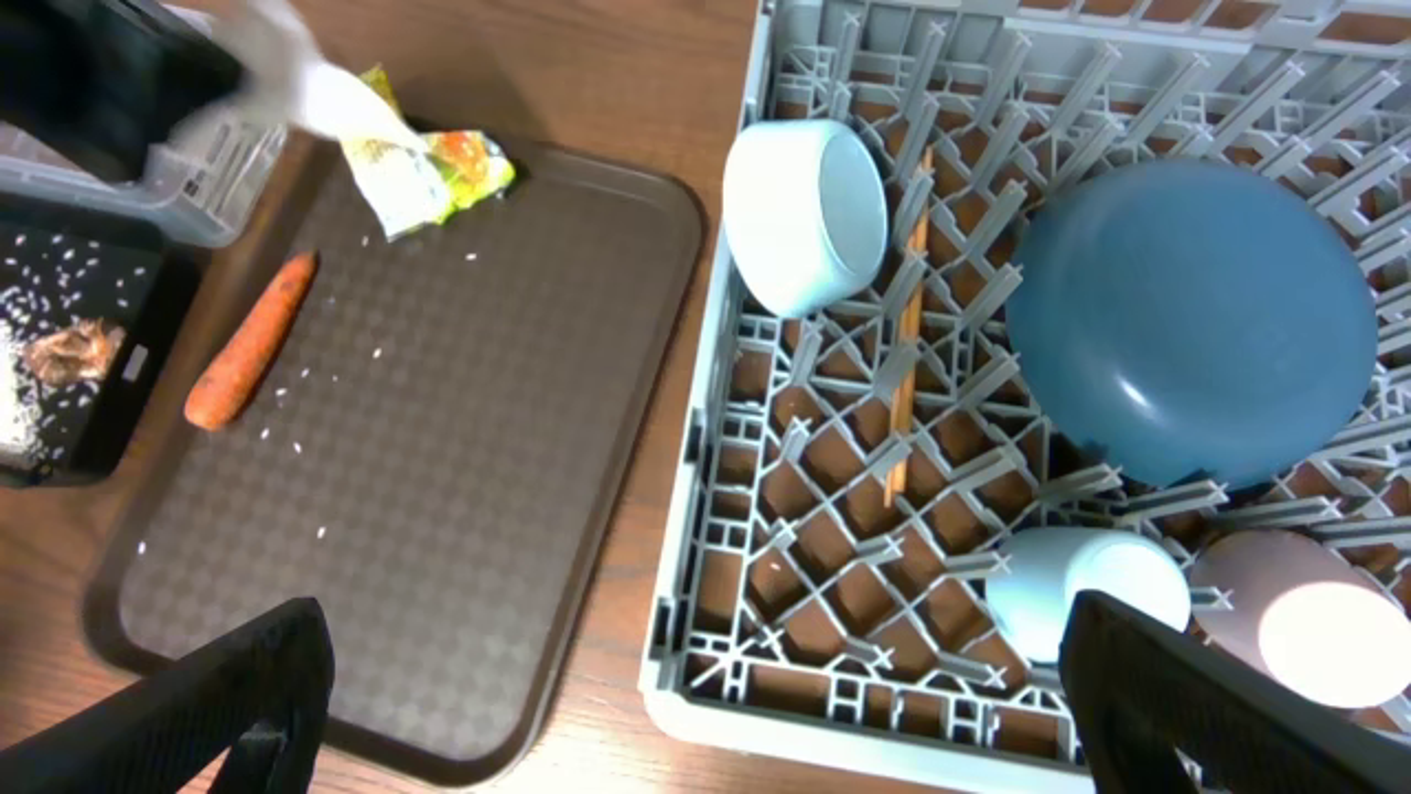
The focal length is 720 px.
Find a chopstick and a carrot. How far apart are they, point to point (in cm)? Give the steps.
Chopstick: pixel (909, 329), depth ≈ 44.2 cm
Carrot: pixel (223, 389), depth ≈ 45.8 cm
Offset in the image plane ≈ 43.8 cm
Depth offset = 45.8 - 44.2 = 1.6 cm
Distance = √(offset in the image plane² + depth offset²) = √(43.8² + 1.6²) = 43.8 cm
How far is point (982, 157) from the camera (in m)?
0.485
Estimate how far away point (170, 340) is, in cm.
49.0
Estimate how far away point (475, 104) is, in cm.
54.4
